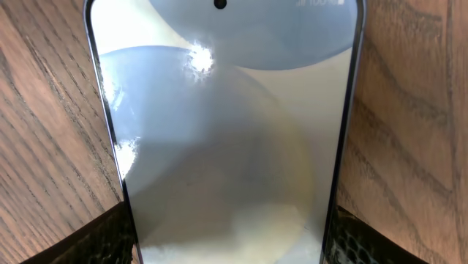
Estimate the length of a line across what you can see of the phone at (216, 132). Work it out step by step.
Physical size ≈ 7.2 cm
Edge pixels: (110, 132), (345, 132)
Size in pixels = 345 − 110 = 235 px
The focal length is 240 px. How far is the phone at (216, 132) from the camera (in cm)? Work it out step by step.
Distance from the camera = focal length × physical size ÷ size in pixels = 240 × 7.2 ÷ 235 = 7.4 cm
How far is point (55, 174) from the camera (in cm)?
9.4
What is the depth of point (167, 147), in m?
0.073
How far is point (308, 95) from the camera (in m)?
0.066
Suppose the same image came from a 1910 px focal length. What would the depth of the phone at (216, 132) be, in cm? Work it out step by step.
Distance from the camera = focal length × physical size ÷ size in pixels = 1910 × 7.2 ÷ 235 = 58.5 cm
